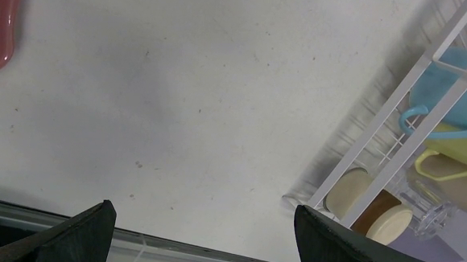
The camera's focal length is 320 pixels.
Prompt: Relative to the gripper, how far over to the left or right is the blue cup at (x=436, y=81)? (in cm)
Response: Approximately 25.2 cm to the right.

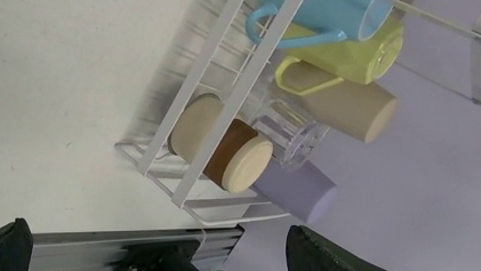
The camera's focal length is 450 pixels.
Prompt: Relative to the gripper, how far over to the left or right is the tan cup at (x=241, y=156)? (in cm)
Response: Approximately 6.5 cm to the right.

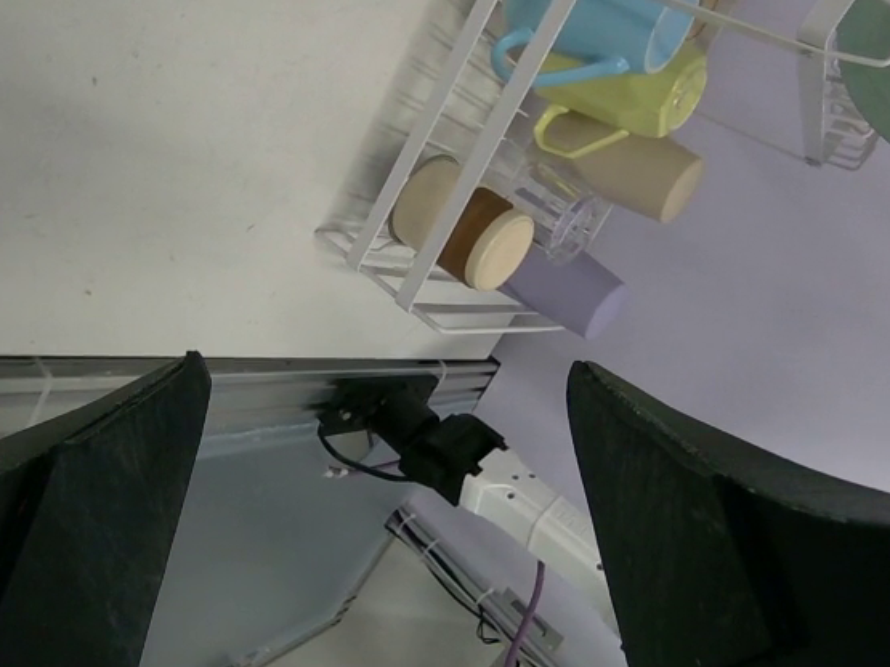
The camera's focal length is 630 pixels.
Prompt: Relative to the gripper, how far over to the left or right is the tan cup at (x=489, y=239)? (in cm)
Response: Approximately 5.6 cm to the right.

